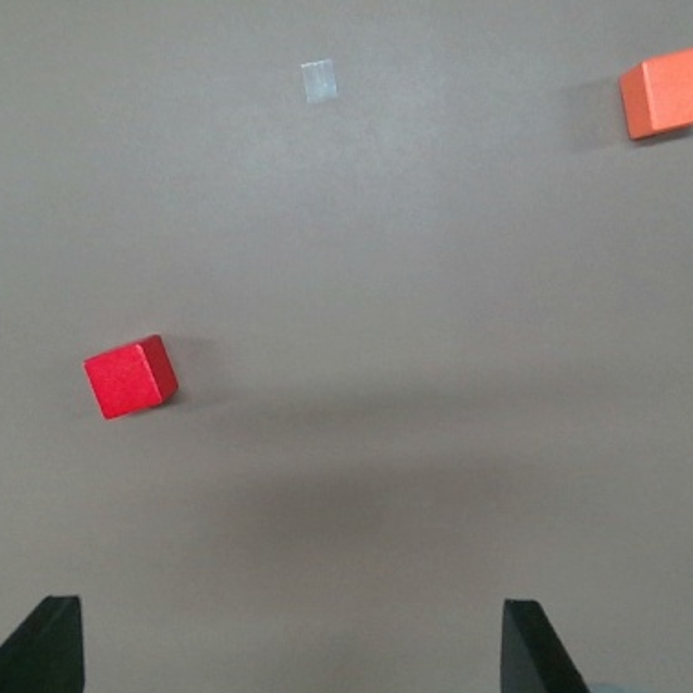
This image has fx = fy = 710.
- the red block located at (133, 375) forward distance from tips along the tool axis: 38 cm
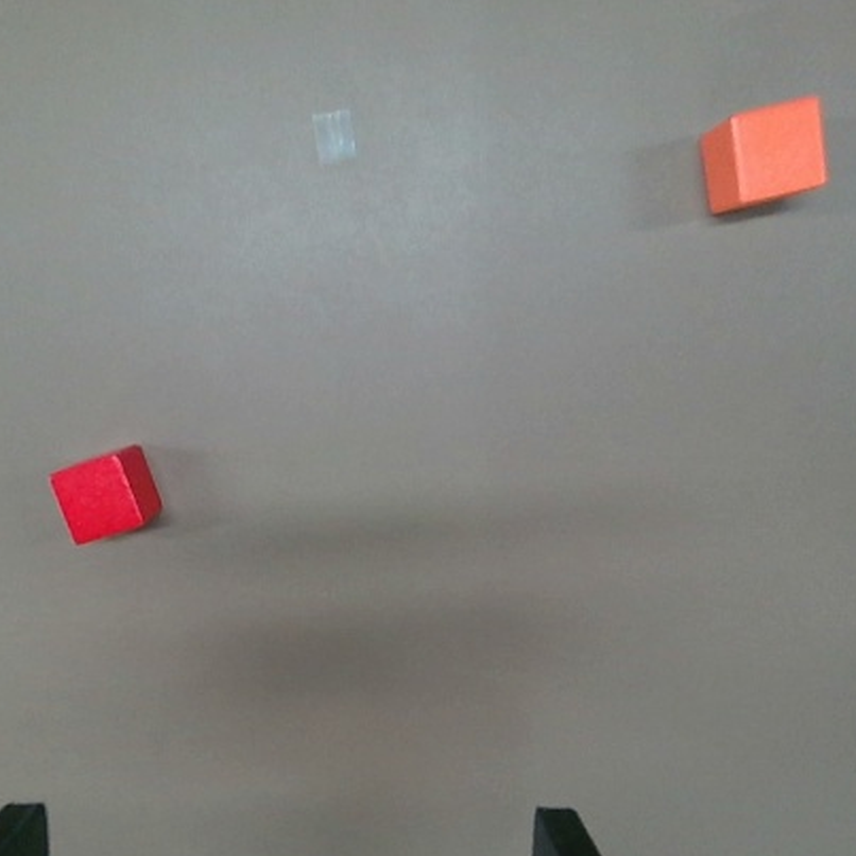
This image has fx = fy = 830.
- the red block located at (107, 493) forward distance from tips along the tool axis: 37 cm
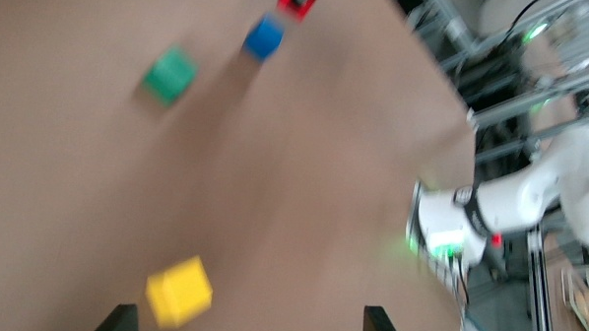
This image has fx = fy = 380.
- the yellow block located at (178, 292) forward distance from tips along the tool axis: 26 cm
